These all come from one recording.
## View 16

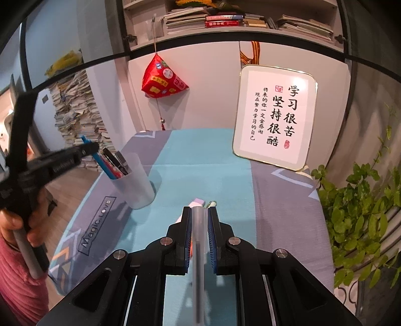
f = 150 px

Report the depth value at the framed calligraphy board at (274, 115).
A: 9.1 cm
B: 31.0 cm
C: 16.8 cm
B

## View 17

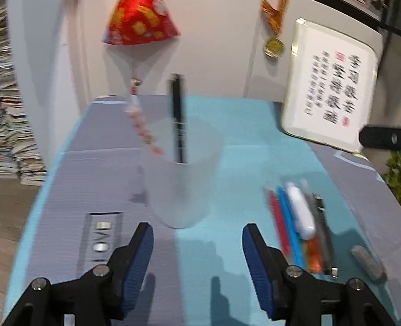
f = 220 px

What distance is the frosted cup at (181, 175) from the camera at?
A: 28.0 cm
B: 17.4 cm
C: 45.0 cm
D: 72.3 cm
B

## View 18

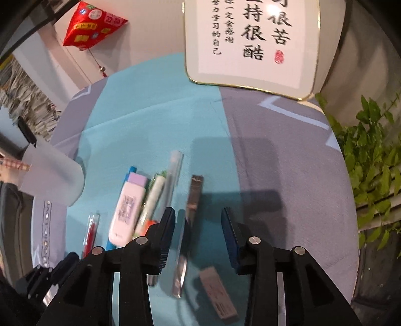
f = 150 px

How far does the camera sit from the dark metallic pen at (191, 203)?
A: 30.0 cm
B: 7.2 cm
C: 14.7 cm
C

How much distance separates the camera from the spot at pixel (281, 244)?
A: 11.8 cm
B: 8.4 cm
A

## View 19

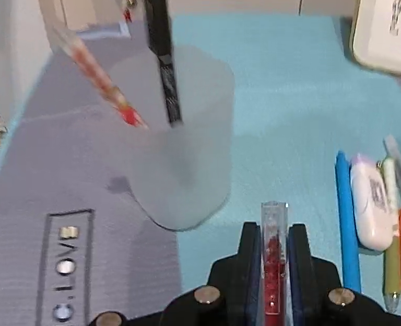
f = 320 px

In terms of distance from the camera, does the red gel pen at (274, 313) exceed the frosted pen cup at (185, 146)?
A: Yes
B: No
B

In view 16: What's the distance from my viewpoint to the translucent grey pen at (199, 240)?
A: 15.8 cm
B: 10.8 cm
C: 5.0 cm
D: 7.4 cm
B

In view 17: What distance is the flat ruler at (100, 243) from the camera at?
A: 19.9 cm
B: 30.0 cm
A

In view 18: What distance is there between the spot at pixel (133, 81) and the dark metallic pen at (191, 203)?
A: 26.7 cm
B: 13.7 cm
A

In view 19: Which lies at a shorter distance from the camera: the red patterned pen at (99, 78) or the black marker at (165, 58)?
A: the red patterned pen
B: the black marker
A

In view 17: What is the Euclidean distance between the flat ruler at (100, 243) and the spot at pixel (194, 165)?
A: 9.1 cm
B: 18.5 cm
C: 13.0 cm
C

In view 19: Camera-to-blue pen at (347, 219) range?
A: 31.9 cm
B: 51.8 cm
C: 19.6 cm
C

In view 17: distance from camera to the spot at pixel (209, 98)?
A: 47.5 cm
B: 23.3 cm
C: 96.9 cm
A

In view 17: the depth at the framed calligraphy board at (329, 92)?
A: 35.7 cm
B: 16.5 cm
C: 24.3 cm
A

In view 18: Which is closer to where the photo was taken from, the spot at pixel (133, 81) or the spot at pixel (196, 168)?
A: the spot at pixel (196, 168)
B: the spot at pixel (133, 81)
A

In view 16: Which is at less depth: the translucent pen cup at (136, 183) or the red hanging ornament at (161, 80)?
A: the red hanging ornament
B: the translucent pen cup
B

